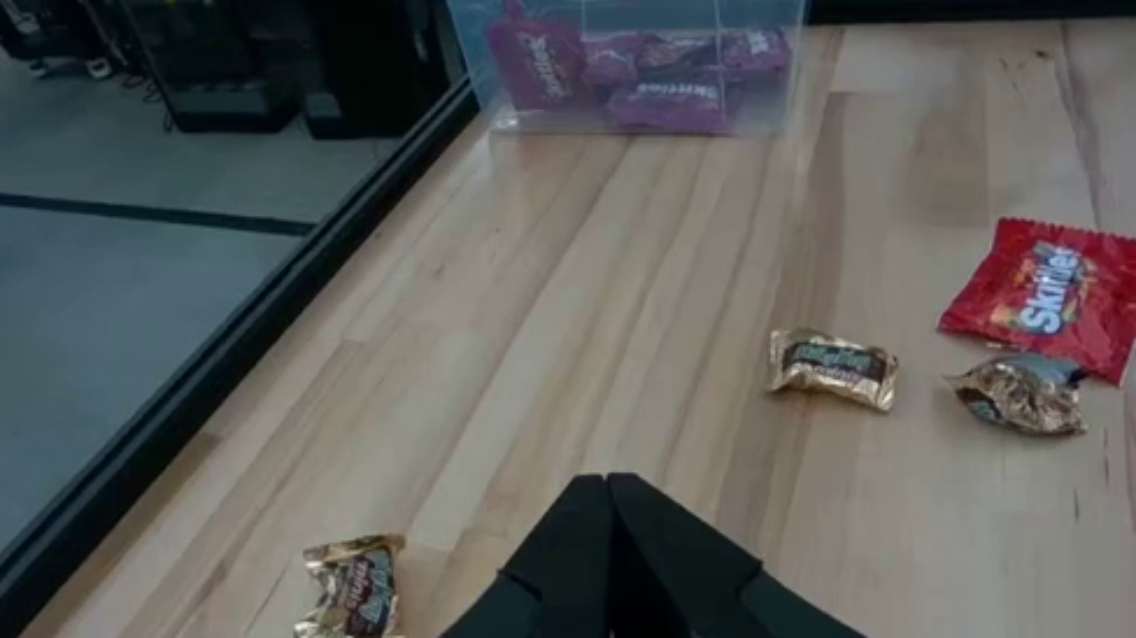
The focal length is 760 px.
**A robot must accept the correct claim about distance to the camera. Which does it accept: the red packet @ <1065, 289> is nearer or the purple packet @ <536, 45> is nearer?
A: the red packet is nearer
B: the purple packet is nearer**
A: the red packet is nearer

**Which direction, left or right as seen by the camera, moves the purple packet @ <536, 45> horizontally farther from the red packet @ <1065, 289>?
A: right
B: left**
B: left

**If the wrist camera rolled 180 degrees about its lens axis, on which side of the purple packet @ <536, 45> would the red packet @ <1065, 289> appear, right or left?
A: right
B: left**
B: left

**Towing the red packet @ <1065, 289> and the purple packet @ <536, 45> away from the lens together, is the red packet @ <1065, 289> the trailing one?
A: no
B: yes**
B: yes

